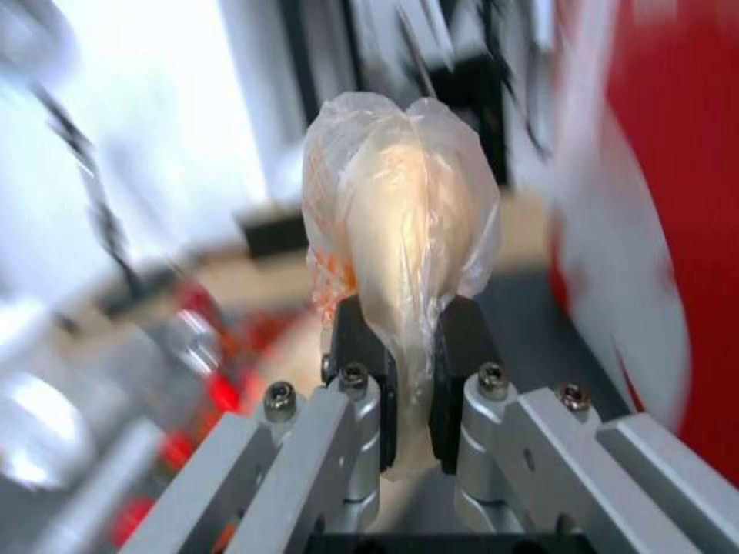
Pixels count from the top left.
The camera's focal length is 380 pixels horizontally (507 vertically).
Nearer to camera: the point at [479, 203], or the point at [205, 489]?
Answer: The point at [205, 489].
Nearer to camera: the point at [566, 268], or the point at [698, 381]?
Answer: The point at [698, 381].
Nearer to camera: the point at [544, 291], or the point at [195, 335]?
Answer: The point at [544, 291].
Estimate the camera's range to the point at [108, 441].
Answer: 13.2 in.
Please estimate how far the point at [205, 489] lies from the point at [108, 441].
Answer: 13.9 in.
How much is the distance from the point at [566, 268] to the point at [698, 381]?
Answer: 4.9 in.
